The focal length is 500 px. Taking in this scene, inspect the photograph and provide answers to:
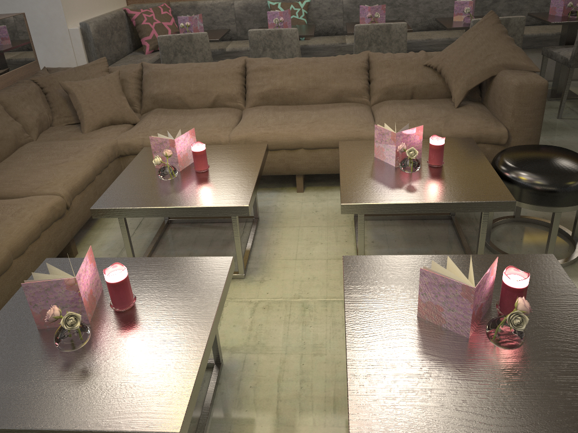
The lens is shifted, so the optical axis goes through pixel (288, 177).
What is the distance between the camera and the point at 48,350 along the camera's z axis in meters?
1.32

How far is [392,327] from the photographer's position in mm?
1314

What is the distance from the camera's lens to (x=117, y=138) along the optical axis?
9.37 ft

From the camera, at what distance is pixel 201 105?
3.19 m

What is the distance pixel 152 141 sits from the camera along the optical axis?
2.30 m

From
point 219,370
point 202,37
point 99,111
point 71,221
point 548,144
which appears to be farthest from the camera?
point 202,37

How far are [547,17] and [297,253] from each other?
9.98 ft

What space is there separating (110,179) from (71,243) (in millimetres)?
450

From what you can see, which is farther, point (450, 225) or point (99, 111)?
point (99, 111)

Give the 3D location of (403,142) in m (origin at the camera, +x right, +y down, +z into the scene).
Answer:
(0.50, -0.15, 2.18)

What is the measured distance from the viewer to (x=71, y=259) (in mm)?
1702

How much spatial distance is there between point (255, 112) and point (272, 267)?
1.13 m

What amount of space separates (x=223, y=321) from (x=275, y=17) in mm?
2905

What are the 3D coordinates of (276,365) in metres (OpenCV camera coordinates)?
(-0.04, 0.66, 1.76)

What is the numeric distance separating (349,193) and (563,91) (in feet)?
8.37

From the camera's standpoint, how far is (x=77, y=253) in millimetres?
2488

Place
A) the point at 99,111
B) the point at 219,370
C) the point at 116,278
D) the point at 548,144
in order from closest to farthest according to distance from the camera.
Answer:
the point at 116,278
the point at 219,370
the point at 99,111
the point at 548,144

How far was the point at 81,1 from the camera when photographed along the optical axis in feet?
13.7

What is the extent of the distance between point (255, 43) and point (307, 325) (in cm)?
241

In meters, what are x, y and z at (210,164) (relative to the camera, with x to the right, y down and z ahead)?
(-0.37, -0.06, 2.36)

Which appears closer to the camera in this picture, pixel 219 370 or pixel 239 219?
pixel 219 370

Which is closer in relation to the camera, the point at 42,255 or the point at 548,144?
the point at 42,255

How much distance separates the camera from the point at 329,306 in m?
2.02
